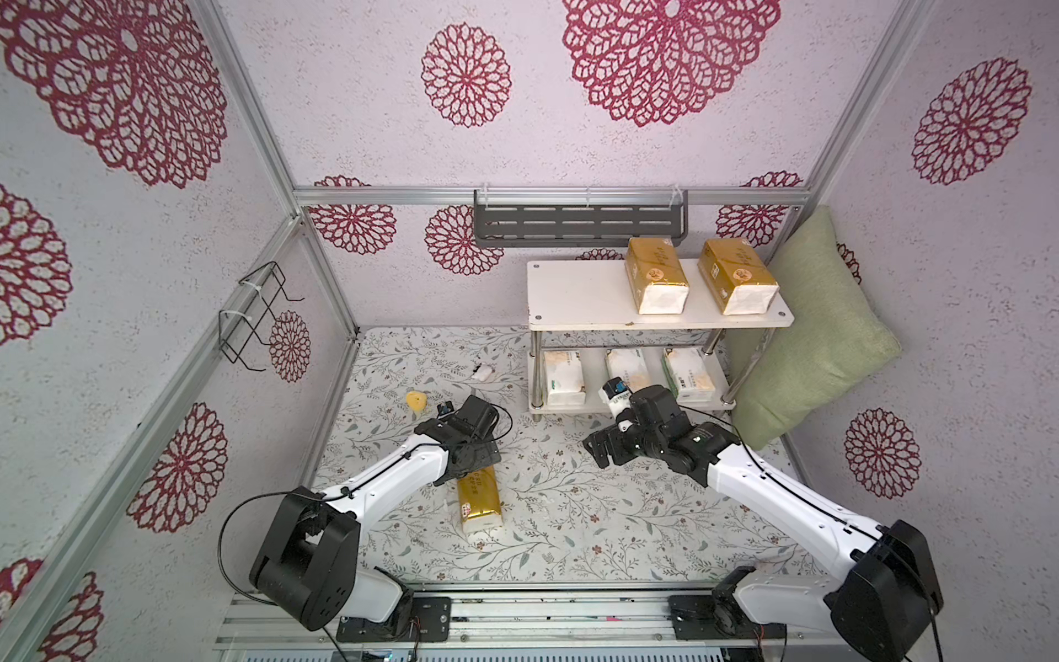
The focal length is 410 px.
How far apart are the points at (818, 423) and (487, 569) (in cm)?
81.7
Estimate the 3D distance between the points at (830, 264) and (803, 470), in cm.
49.5
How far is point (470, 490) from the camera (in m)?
0.84
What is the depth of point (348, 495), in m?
0.47
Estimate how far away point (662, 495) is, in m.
0.92
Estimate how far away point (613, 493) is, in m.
0.92
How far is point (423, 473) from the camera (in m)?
0.57
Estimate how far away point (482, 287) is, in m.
1.16
